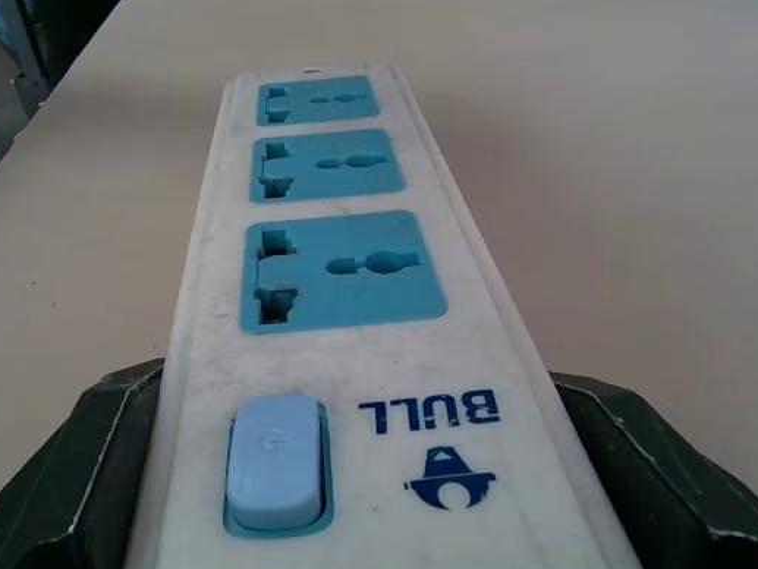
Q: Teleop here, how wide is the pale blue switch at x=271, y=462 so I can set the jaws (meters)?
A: 0.010 meters or so.
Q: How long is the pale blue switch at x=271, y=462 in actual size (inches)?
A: Around 0.6 inches, longest side.
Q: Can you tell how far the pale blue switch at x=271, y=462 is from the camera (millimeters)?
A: It's 66 millimeters away.
